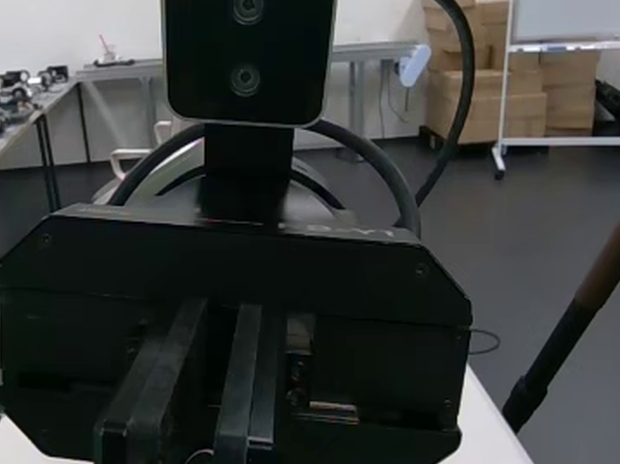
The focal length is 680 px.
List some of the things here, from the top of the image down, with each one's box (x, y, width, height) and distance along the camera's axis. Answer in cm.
- cardboard box: [475, 0, 34, 29]; 435.6 cm
- cardboard box: [485, 24, 22, 45]; 439.6 cm
- cardboard box: [540, 50, 59, 35]; 427.6 cm
- cardboard box: [507, 52, 35, 22]; 427.7 cm
- cardboard box: [429, 69, 113, 30]; 433.6 cm
- cardboard box: [540, 69, 56, 35]; 434.3 cm
- cardboard box: [426, 87, 121, 57]; 439.1 cm
- cardboard box: [546, 88, 48, 47]; 440.7 cm

